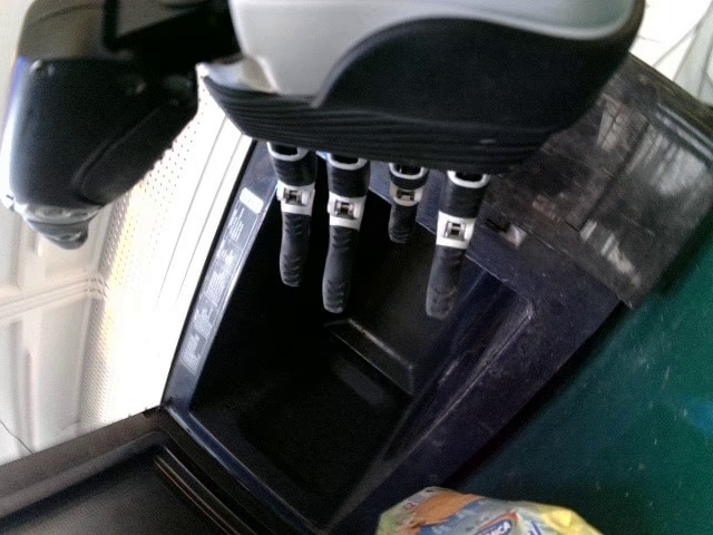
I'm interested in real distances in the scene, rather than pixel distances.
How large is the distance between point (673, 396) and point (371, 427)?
16.44 inches

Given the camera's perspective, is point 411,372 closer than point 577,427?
No

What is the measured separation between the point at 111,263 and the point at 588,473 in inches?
46.81

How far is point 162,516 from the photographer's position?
26.4 centimetres

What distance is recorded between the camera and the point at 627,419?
0.451ft

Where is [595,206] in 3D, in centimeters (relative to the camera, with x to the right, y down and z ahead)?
(10.3, -1.6, 17.0)

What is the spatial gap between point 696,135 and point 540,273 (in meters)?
0.111

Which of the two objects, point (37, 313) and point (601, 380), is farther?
point (37, 313)

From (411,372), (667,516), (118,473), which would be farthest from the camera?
(411,372)

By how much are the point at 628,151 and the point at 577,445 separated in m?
0.139

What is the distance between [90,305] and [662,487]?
1381 mm

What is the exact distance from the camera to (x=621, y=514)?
9.9cm

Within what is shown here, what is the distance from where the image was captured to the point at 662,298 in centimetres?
17.2

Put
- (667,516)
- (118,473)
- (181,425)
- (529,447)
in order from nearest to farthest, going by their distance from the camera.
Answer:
(667,516), (529,447), (118,473), (181,425)

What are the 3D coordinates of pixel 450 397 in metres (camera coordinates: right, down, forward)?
(0.057, 0.113, 0.277)

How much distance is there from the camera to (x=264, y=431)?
395mm

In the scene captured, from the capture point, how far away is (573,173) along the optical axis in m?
0.172

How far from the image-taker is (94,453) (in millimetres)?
278

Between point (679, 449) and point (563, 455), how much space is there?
0.083 metres

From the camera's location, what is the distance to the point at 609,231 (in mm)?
169

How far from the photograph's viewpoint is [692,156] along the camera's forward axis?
0.476 ft

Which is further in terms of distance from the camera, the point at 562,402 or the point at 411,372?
the point at 411,372

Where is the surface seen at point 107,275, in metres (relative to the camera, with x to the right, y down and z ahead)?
(-0.759, 0.101, 1.018)
